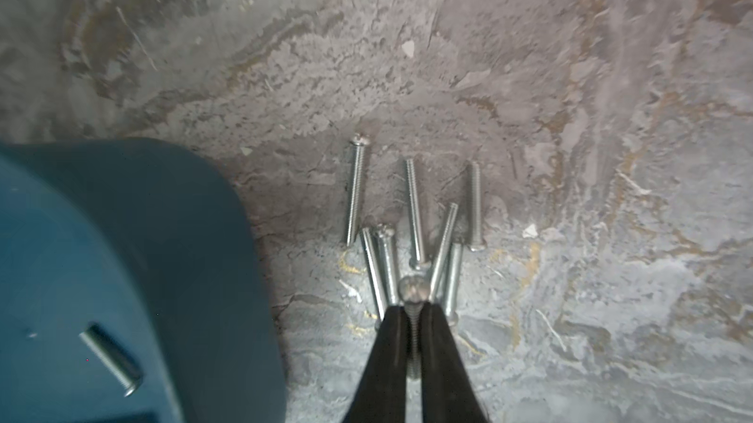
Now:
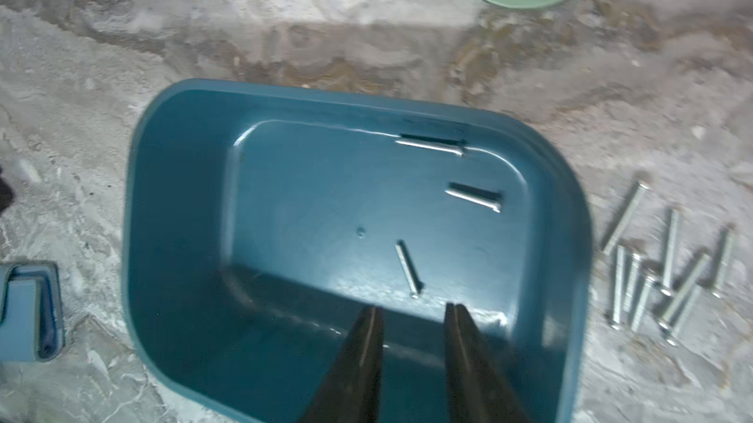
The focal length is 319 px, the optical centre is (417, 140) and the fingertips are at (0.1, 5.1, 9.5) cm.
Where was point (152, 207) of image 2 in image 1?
out of view
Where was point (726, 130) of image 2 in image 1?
[439, 37]
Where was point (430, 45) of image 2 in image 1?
[19, 22]
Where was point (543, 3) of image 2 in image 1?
out of view
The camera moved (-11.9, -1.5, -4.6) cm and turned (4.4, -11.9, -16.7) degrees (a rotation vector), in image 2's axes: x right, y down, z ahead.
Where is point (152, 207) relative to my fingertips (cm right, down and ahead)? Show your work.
In image 1: out of view, so can't triangulate
Depth by eye ≈ 19.1 cm
Right of the camera ≈ -15.9 cm
Down from the camera ≈ 3.7 cm
From the fingertips = (right, down, depth) - fingertips = (-15.9, 3.7, 19.1) - (0.1, 5.1, 9.5) = (-16.0, -1.4, 9.6) cm
If I closed now, would that point be between the fingertips? no
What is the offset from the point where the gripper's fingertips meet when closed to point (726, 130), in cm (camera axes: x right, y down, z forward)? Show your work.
In image 1: (439, 37)
Lens distortion: small
With the camera's turn undone = (439, 37) rotated by (-4.4, 11.9, 16.7) degrees = (532, 80)
Shift in x = 532 - 726 = -194 px
Pixels from centre = 532 - 417 = 115 px
Depth = (focal length · move right - pixels from centre · move ahead) / shift = (319 · (-11.9) - 115 · (-4.6)) / (-194) = (-3796.1 - (-529)) / (-194) = -3267.1 / (-194) = 16.8 cm
Right of the camera = (x - centre x) · depth / focal length = (726 - 417) · 16.8 / 319 = 16.3 cm
Down from the camera = (y - centre y) · depth / focal length = (130 - 140) · 16.8 / 319 = -0.5 cm
From the fingertips = (right, down, depth) - fingertips = (16.3, -0.5, 16.8) - (0.1, 5.1, 9.5) = (16.2, -5.6, 7.3) cm
If I closed now, would that point be between the fingertips? no
